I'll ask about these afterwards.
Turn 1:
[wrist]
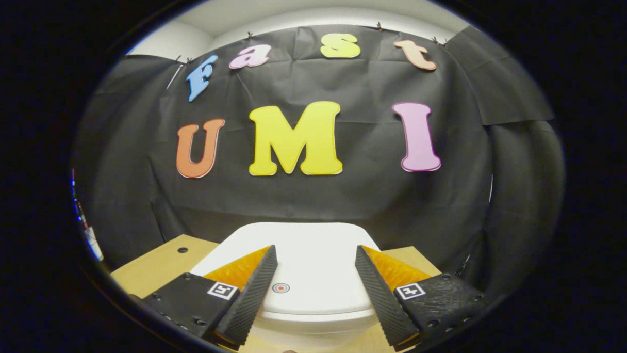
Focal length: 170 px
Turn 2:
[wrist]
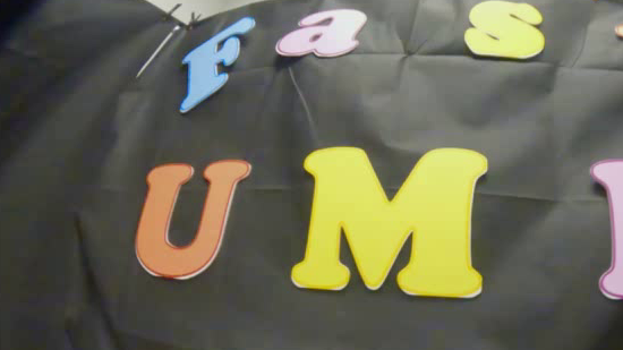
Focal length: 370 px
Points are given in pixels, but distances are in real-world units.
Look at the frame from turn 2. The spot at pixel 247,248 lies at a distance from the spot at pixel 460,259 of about 16.2in.
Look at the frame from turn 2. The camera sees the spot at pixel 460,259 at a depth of 21.3in.
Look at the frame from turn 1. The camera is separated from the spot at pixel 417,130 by 19.1in.
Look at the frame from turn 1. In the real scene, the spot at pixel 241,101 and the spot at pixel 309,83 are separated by 11.8in, point to point.
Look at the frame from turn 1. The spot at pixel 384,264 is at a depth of 4.1in.
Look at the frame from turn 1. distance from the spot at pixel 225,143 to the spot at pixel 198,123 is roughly 9.3in
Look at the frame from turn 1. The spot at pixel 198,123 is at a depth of 23.9in.
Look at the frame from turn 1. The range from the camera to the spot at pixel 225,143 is 23.6in.
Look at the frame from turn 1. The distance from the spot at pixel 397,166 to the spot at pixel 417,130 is 6.8in.
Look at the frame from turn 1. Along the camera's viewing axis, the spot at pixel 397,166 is 20.1in out.
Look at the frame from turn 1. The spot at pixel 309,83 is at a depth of 22.2in.
